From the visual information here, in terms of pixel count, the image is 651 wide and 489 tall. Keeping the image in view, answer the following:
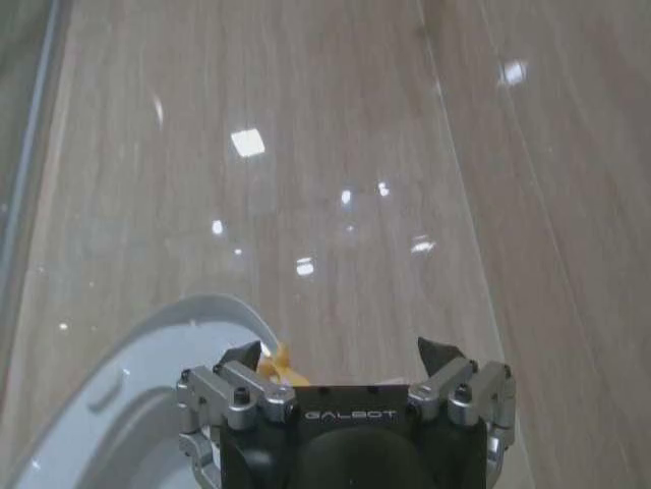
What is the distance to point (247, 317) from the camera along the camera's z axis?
0.431m

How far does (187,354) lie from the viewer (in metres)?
0.404
